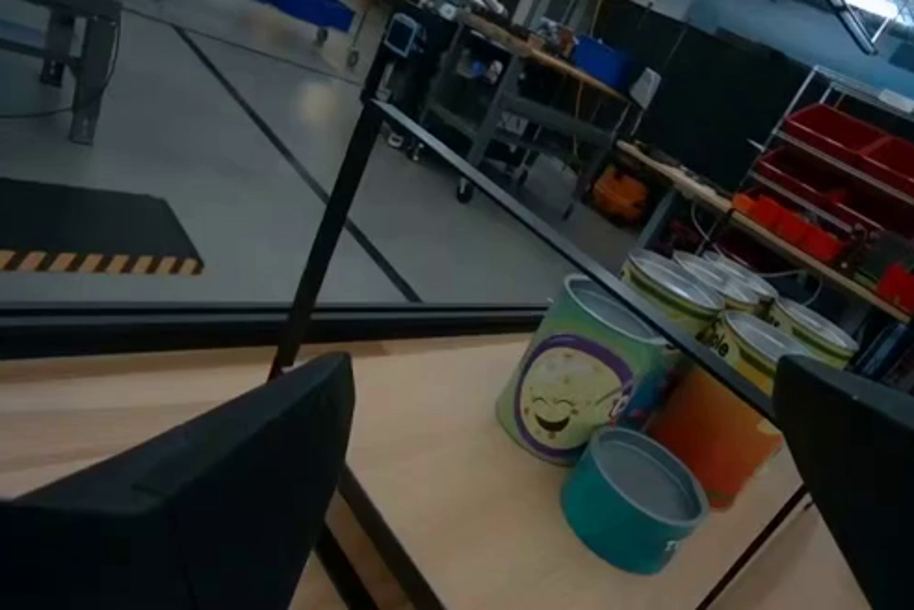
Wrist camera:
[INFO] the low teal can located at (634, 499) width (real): 56 millimeters
